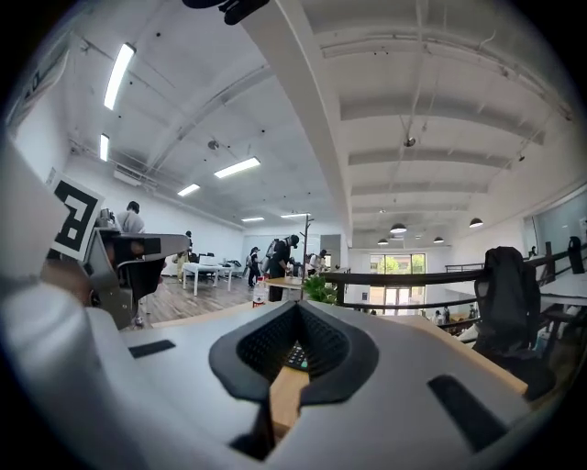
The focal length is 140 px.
### Compute the depth of point [175, 288] in camera coordinates. Tell me briefly.
Maybe 10.2 ft.

### Need depth of point [331, 237] from the camera. Tell me briefly.
Close to 20.4 ft.

### Quick one: how much further out is point [268, 192] than point [200, 294]? Answer in a sentence.
That's about 7.6 ft.

### How far away does point [394, 150] sit from the point where this was shot? Tell me briefly.
About 9.3 ft from the camera.

